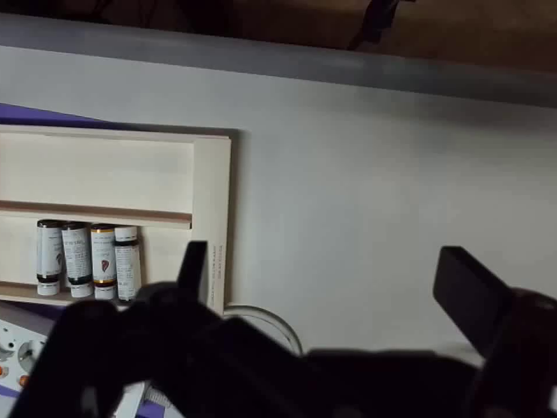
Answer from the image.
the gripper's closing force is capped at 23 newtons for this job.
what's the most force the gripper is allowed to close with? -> it's capped at 23 newtons.
Looking at this photo, what's the depth of the spot at x=34, y=341? No need to be exact. -> about 43 cm
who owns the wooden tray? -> can't tell from the photo.
How far do you reckon the spot at x=480, y=186 is from the smooth white counter at x=364, y=173? No need to be exact. -> about 11 cm
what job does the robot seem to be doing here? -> it seems to be handling or sorting small items around a shallow tray, though the exact task isn't clear.
Could you estimate how far the smooth white counter at x=364, y=173 is from the camera? No need to be exact. -> about 44 cm
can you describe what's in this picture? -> a dark gripper hovers over a pale tabletop with a light wooden tray on the left holding a few small labelled containers, and part of a device with knobs in the lower left corner.
